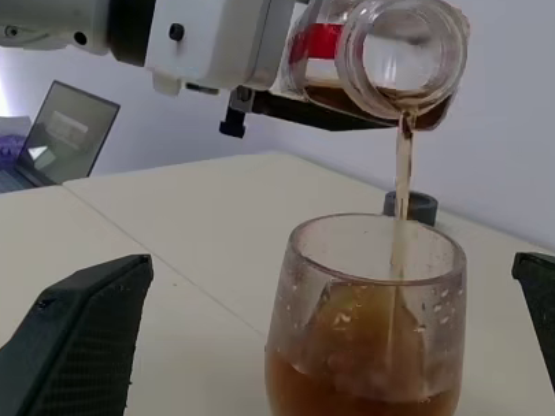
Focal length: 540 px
Compare the depth of the point at x=494, y=231 and the point at x=182, y=307; which is closer to the camera?
Answer: the point at x=182, y=307
I want to know how far the point at x=225, y=221 is from the camera.
Answer: 0.634 metres
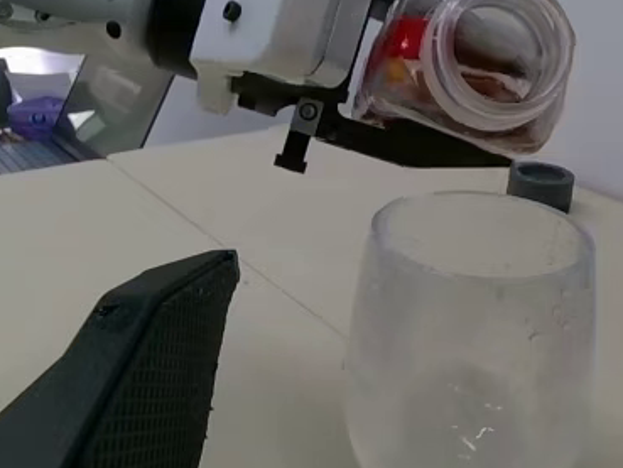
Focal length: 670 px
Compare the depth of the point at x=19, y=259 and the small dark cap @ x=547, y=183; which is closer to the camera?
Answer: the point at x=19, y=259
I want to know how far the little reddish-brown drink @ x=407, y=56 is from the camera.
Answer: 0.176 metres
